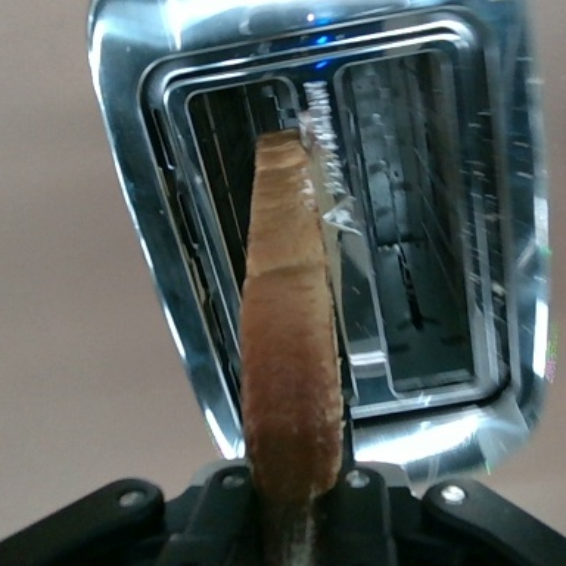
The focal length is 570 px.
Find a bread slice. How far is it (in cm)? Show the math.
Location: (292, 347)
Opposite edges: (241, 353), (336, 344)
Apparent size = √((336 − 241)² + (353 − 344)²) = 95 px
True size ≈ 1.9 cm
Distance from the camera = focal length × true size / apparent size = 570 × 1.9 / 95 = 11.4 cm
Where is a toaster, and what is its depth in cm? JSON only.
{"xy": [311, 52], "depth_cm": 18.5}
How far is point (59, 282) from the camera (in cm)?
41.8
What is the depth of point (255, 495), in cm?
11.3
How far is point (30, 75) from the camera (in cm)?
36.3
